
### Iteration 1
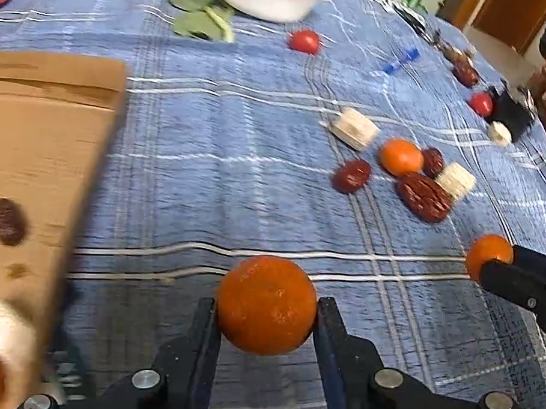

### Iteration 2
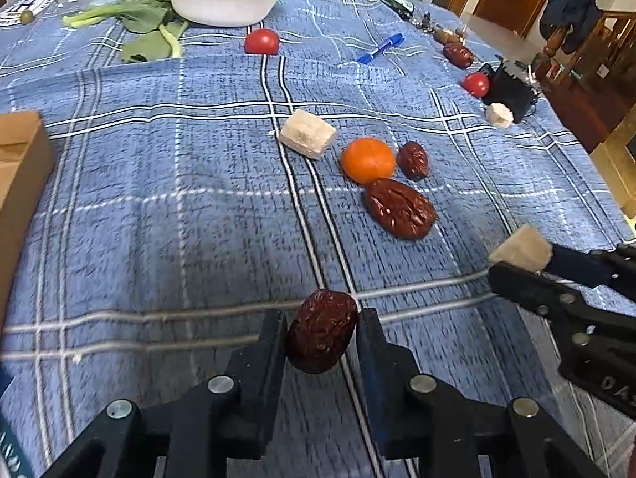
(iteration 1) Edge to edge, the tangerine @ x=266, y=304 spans 1.2 in.
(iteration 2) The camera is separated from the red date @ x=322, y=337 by 4.3 in.
